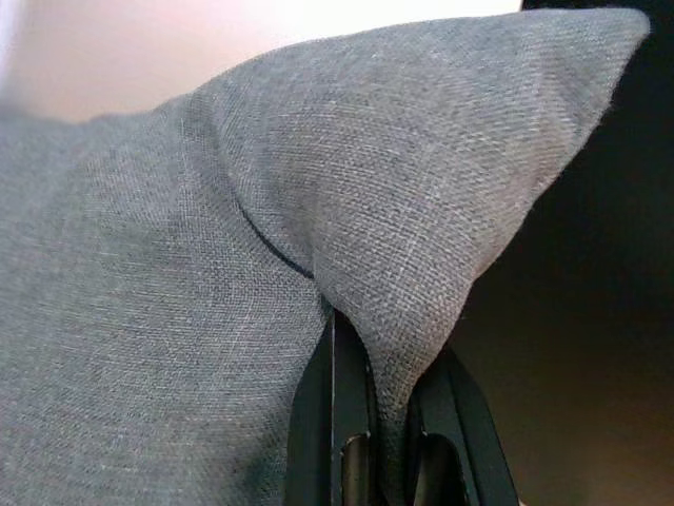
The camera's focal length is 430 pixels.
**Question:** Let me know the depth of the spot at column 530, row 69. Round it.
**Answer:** ~8 centimeters

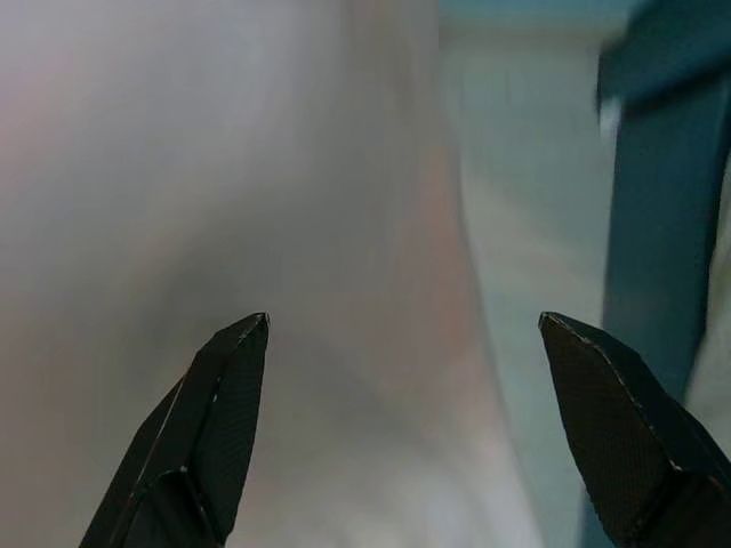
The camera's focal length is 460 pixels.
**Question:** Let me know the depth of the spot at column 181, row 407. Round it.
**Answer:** ~7 centimeters

